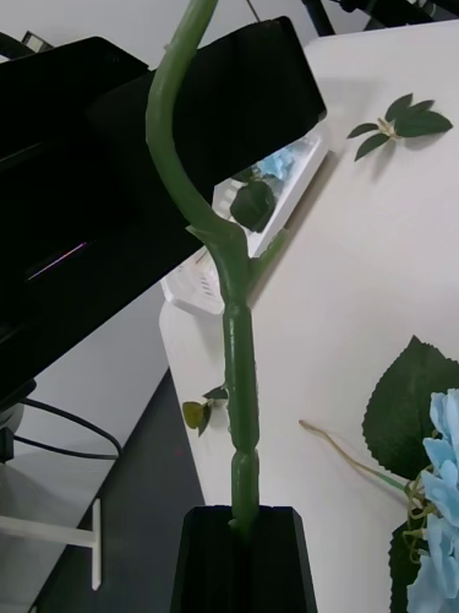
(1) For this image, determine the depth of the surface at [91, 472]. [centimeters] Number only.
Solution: 315.0
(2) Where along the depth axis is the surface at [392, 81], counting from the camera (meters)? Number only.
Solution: 0.666
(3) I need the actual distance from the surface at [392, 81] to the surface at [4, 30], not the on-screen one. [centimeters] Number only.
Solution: 202.8
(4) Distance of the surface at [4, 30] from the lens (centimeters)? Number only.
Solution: 202.7
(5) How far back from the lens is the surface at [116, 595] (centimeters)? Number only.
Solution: 254.2
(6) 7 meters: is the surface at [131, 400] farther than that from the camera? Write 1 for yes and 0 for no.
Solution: 0
